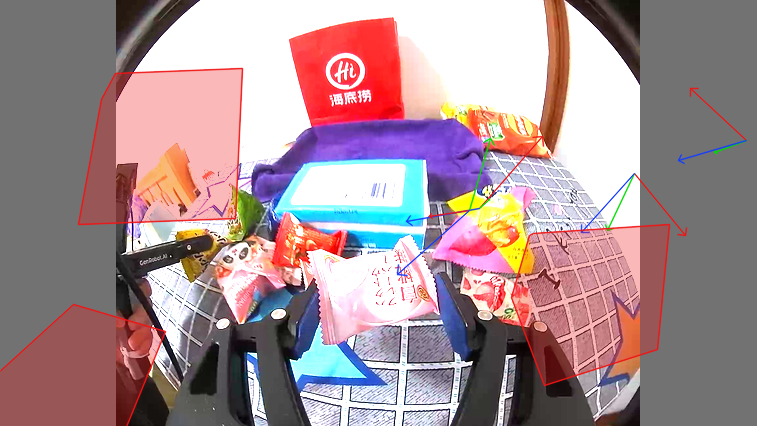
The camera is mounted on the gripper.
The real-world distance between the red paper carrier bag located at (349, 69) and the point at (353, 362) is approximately 470 millimeters.
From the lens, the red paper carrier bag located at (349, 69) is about 323 millimeters away.
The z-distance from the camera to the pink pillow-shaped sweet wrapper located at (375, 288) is 102 millimeters.
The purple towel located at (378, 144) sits 370 millimeters from the camera.
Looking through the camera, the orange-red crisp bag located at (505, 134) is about 313 millimeters away.
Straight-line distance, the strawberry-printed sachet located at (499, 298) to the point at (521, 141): 331 millimeters.
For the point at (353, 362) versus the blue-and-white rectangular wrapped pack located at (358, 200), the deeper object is the blue-and-white rectangular wrapped pack located at (358, 200).
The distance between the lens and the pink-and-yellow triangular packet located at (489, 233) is 166 millimeters.
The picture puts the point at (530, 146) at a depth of 308 millimeters.
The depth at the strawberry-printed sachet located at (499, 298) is 143 millimeters.
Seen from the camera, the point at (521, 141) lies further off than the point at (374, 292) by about 207 millimeters.
